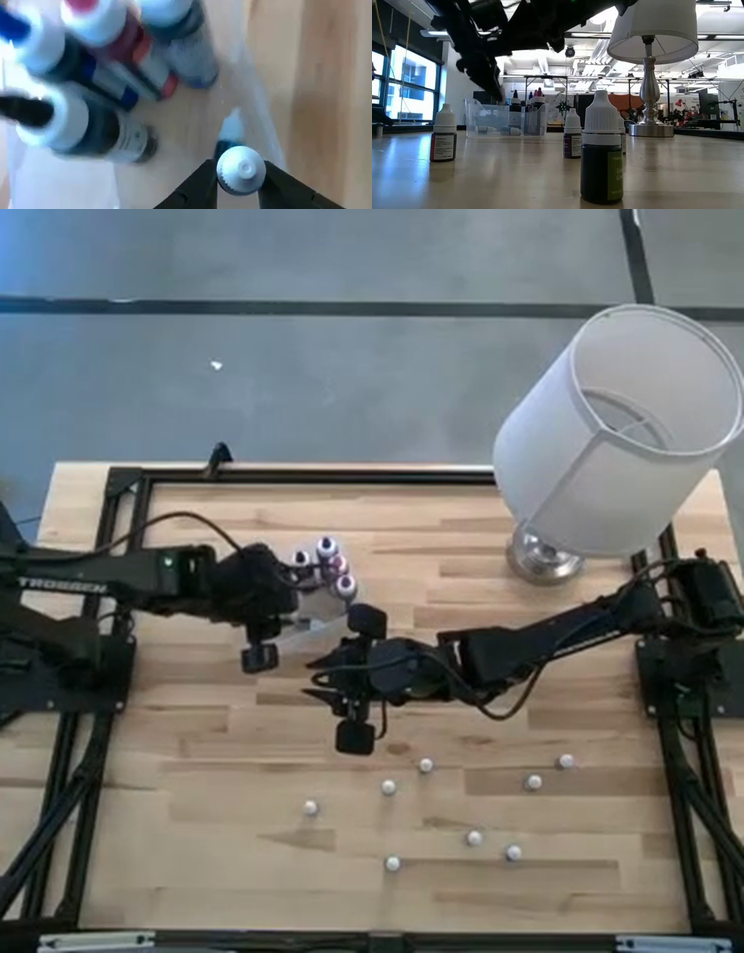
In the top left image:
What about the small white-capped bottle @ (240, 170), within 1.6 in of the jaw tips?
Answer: yes
